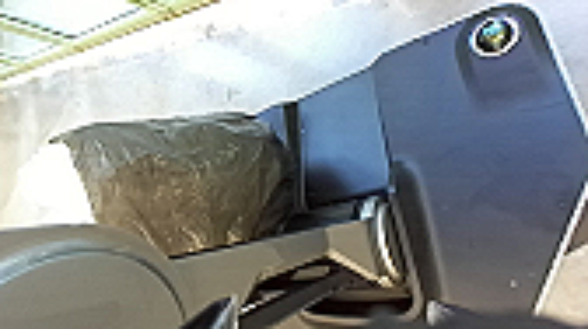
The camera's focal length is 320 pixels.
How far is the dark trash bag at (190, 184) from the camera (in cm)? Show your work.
Physical size ~ 24.7 cm
Edge pixels: (90, 193), (292, 176)
Size in the image = sqrt((292 - 90)**2 + (193 - 176)**2) = 203 px
Depth = focal length * physical size / size in the image = 320 * 24.7 / 203 = 38.9 cm
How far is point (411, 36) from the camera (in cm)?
75.0
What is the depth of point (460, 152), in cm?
43.8
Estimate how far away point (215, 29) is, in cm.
118.3
